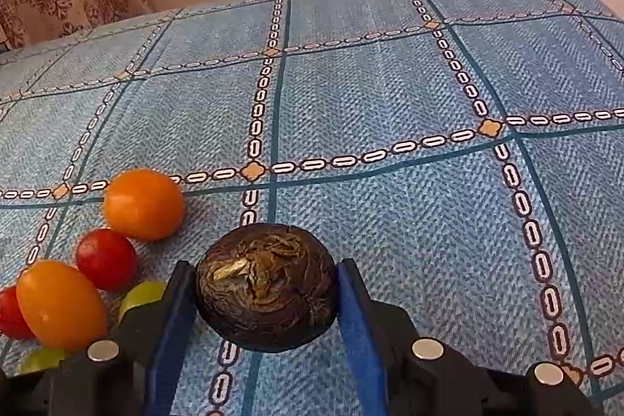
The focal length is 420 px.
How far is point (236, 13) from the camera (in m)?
0.391
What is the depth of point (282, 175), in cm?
21.1
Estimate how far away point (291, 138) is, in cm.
22.9
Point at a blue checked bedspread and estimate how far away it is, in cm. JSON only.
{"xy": [518, 174], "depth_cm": 16.9}
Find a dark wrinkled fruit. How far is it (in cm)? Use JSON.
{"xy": [267, 281], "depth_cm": 10.3}
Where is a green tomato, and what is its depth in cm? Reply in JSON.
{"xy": [42, 354], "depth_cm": 13.3}
